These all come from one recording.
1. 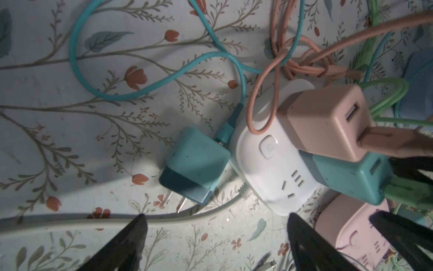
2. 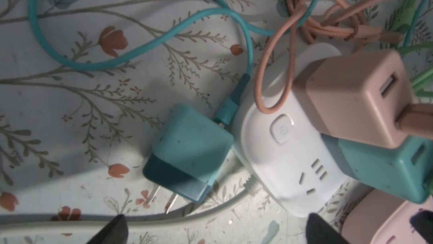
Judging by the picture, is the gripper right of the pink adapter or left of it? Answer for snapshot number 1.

left

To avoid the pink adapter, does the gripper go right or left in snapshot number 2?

left

